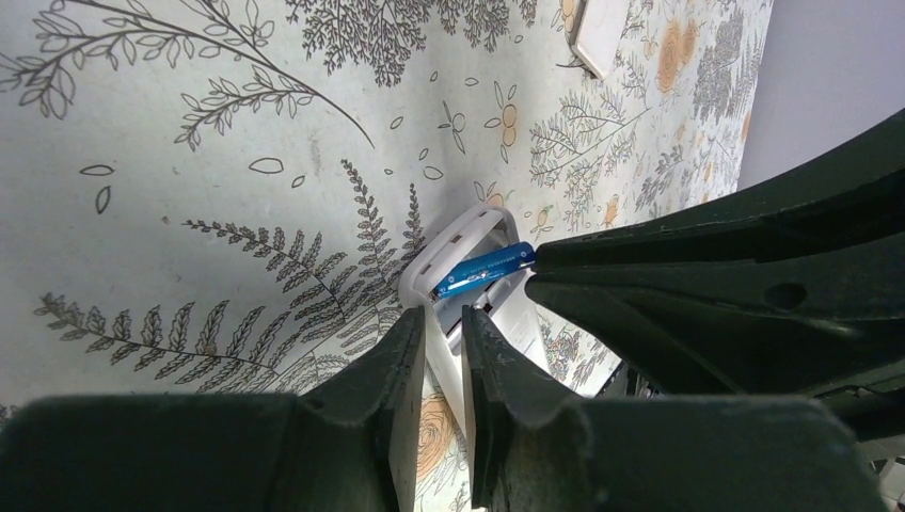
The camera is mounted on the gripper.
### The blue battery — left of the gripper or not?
No

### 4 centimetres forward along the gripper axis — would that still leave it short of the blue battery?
No

